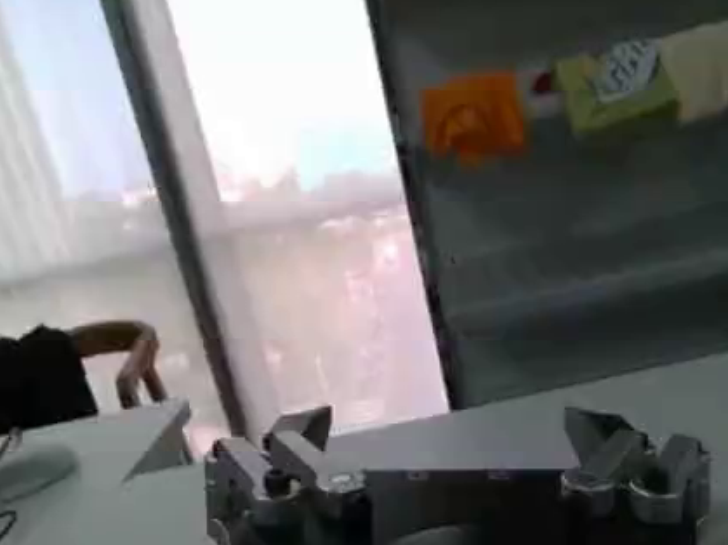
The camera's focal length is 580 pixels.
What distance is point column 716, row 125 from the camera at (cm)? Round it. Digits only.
135
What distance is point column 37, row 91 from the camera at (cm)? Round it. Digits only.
174
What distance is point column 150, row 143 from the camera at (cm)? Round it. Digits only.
170
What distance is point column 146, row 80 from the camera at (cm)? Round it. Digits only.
168
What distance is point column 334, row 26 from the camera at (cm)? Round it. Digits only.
156
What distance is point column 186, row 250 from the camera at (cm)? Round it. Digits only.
176
